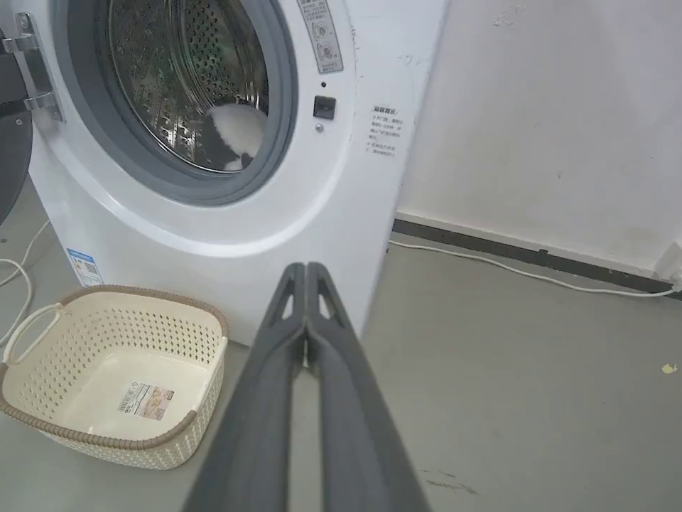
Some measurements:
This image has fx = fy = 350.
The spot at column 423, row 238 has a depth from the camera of 1031 millimetres.
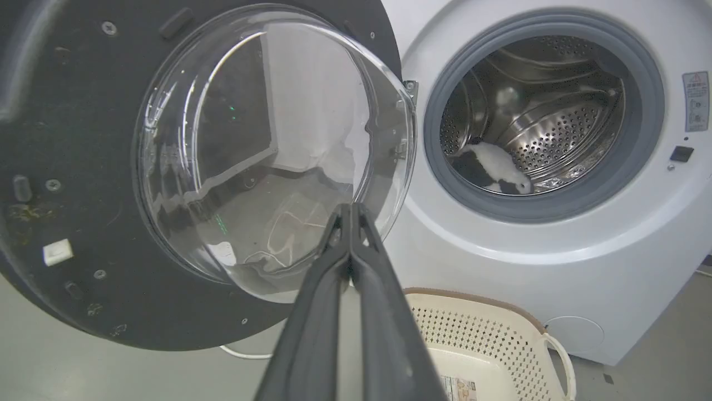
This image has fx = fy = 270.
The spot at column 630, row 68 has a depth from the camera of 343 millimetres.
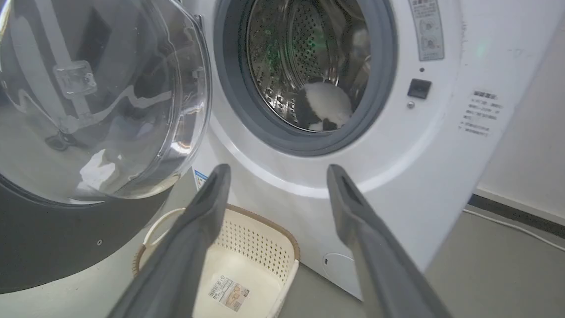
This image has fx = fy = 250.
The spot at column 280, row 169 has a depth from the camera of 513 millimetres.
